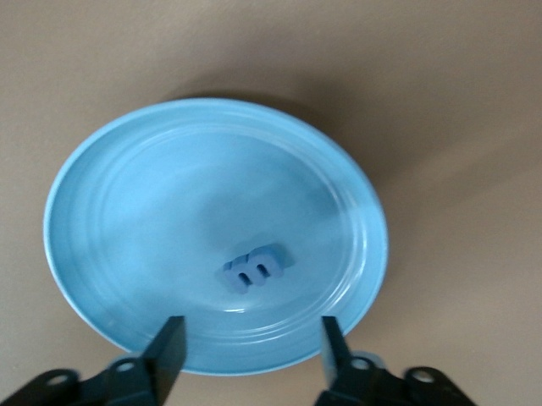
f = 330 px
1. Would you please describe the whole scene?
A round, light blue plate rests on a plain tan surface, with a small bluish-purple piece shaped like a letter "m" lying on it. Two black gripper fingers reach in from the bottom edge, and soft shadows fall on the surface to the upper right.
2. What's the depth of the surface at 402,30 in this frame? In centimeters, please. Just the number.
15.8
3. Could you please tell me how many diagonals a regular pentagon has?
A regular pentagon has five diagonals.
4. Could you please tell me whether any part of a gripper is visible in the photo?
Yes, it is.
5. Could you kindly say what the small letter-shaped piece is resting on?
On the blue plate.
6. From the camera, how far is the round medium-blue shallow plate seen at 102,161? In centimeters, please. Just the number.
17.0
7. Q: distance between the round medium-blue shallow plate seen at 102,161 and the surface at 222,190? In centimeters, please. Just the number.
6.5
